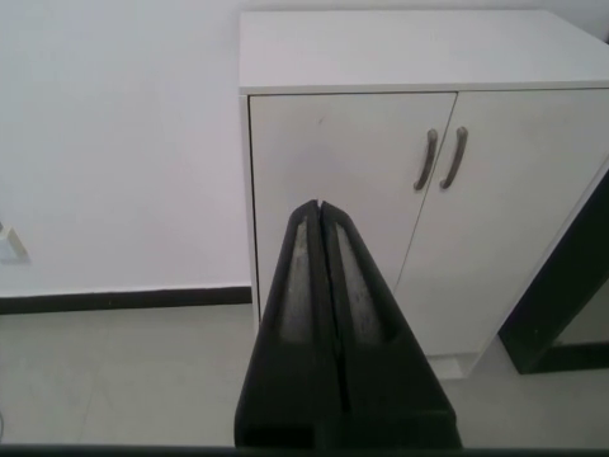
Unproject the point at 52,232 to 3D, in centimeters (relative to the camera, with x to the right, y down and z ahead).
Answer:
(-67.4, 1.2, 106.2)

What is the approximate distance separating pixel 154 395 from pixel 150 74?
0.850 m

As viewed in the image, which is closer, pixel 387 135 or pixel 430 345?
pixel 387 135

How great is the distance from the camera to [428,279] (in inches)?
33.53

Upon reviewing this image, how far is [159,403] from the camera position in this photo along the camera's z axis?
1115 mm

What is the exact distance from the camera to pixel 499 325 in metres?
1.004

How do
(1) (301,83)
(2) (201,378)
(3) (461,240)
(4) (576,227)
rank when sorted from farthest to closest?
1. (2) (201,378)
2. (4) (576,227)
3. (3) (461,240)
4. (1) (301,83)

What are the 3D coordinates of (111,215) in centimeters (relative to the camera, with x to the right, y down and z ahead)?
(-50.2, -3.4, 104.0)

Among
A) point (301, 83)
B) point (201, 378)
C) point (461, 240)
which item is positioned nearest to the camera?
point (301, 83)

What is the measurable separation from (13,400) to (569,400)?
5.168 feet

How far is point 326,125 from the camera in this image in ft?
1.858

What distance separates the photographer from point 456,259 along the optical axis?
81.4cm

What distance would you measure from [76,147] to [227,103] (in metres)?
0.361

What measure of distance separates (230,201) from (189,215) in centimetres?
11.7

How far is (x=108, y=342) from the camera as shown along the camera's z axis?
4.005 ft

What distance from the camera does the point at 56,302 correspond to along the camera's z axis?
1243 millimetres

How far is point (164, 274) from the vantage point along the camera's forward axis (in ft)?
4.013

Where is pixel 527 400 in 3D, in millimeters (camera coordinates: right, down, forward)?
(635, 493, 1192)

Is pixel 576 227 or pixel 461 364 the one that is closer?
pixel 576 227

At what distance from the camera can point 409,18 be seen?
28.95 inches

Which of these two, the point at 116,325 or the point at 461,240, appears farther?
the point at 116,325

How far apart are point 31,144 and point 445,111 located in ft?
2.802

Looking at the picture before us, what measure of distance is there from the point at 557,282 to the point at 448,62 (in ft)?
2.352
